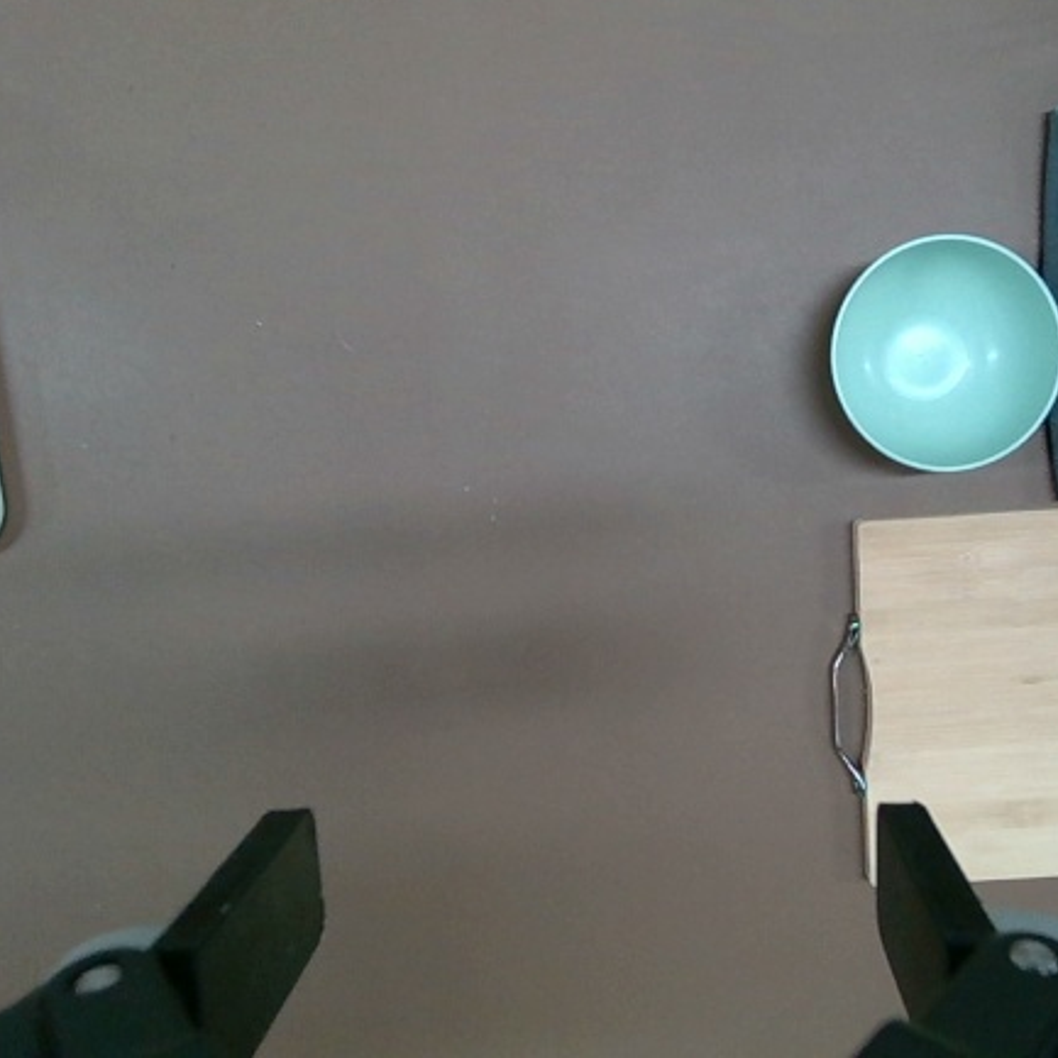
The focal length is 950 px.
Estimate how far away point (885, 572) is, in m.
0.58
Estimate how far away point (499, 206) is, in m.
0.57
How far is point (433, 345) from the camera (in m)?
0.58
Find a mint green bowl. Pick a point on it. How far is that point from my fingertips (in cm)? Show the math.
Where the fingertips would meet: pixel (600, 819), depth ≈ 16.4 cm
Mint green bowl: pixel (946, 338), depth ≈ 57.2 cm
Forward = object depth − fingertip depth = 57.2 − 16.4 = 40.8 cm
Right of the fingertips ≈ 18.3 cm
Down from the fingertips ≈ -14.3 cm
Total distance = √(forward² + right² + down²) = √(40.8² + 18.3² + (-14.3)²) = 46.9 cm
